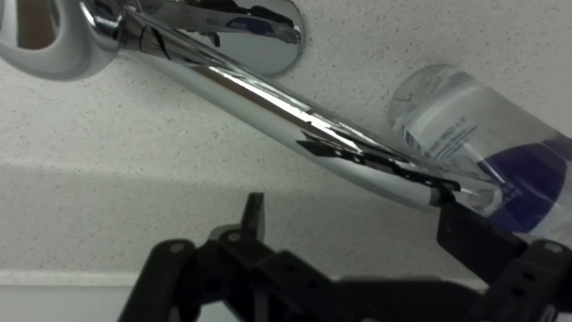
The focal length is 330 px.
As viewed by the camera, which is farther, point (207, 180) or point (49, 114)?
point (207, 180)

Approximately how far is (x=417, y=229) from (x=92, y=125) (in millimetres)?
304

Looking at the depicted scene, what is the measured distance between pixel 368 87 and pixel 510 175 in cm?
12.0

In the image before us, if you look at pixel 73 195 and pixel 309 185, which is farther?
pixel 309 185

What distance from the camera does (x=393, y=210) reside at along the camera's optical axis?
1.114ft

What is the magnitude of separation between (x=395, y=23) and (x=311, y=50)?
0.07 metres

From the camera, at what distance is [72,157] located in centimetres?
26.4

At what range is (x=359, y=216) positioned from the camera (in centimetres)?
31.9

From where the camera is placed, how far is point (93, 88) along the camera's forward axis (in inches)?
9.21

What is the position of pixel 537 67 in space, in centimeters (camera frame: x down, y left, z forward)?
(-8.2, -21.8, 28.6)

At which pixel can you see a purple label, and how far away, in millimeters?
(529, 179), 193 millimeters

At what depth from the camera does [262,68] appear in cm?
23.3

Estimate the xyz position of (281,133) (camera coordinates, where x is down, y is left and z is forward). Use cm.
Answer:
(-1.3, 0.3, 15.2)

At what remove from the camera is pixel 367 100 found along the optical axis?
27.5 cm

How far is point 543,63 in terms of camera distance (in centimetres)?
28.5

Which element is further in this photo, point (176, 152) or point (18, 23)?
point (176, 152)

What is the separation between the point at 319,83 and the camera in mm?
258

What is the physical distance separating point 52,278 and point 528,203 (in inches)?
11.34
